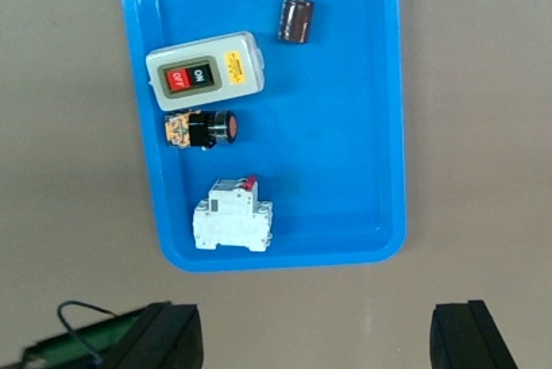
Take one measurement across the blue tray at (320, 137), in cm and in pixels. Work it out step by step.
Actual size ≈ 26.2 cm
Edges: (139, 113), (402, 98)
Size in the image = √((402 - 139)² + (113 - 98)²) = 263 px
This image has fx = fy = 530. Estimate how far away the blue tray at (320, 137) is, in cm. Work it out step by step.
Distance = focal length × actual size / size in the image = 530 × 26.2 / 263 = 52.8 cm
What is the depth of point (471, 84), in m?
0.550
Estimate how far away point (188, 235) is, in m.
0.568
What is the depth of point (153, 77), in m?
0.487
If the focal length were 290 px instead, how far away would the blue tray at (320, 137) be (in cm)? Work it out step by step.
Distance = focal length × actual size / size in the image = 290 × 26.2 / 263 = 28.9 cm
